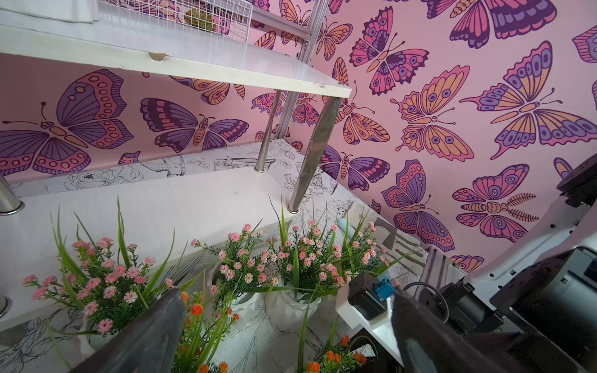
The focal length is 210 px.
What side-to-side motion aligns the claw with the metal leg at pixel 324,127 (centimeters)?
6.9 cm right
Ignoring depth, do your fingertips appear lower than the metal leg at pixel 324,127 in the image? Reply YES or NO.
YES
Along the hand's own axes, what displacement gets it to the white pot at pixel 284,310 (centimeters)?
0.6 cm left, then 24.1 cm down, then 15.5 cm forward
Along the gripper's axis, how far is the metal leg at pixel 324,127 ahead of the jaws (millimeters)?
342 mm
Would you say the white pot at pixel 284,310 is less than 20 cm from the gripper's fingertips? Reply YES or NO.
NO
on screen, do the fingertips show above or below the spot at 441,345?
above
